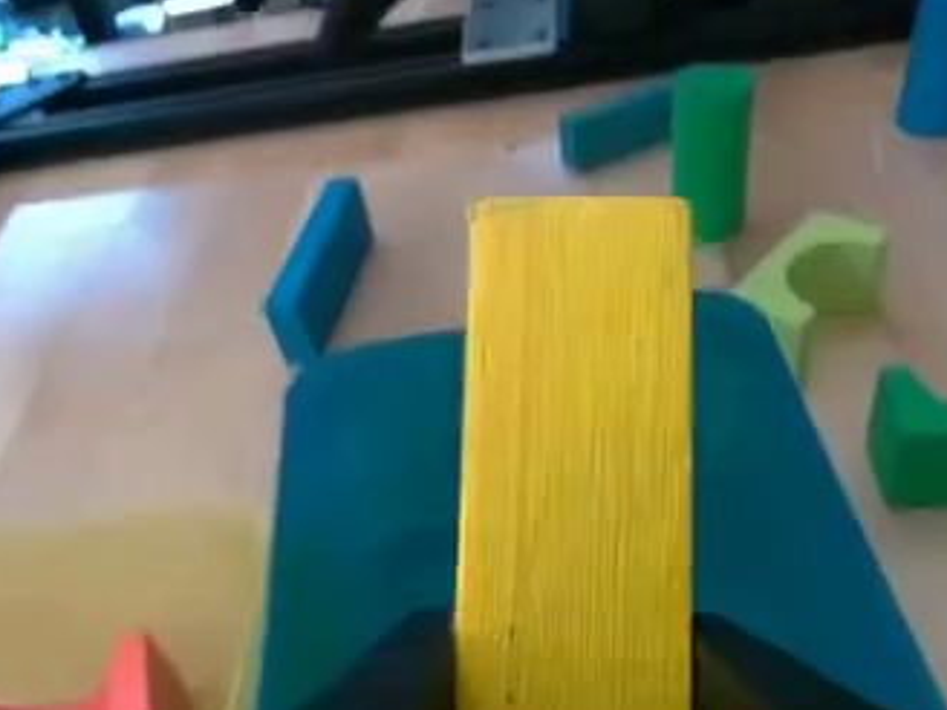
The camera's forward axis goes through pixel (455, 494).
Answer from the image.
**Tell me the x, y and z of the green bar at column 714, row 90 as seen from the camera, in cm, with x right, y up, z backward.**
(9.4, 14.7, -33.9)

